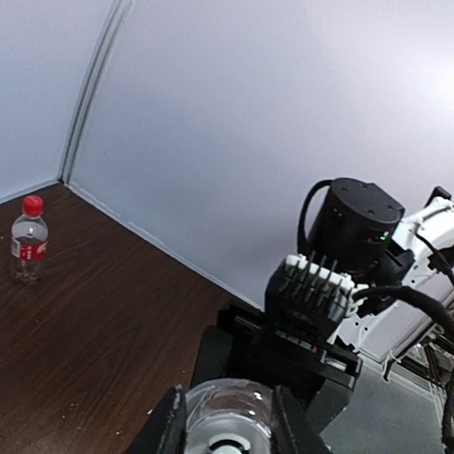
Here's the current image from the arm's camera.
**After giving the photo a quarter turn to the right, is the gripper below or above the bottle at pixel (28,231)?**
below

**Would a rule saying the gripper must be to the left of the bottle at pixel (28,231), in the camera's view, be satisfied?**
no

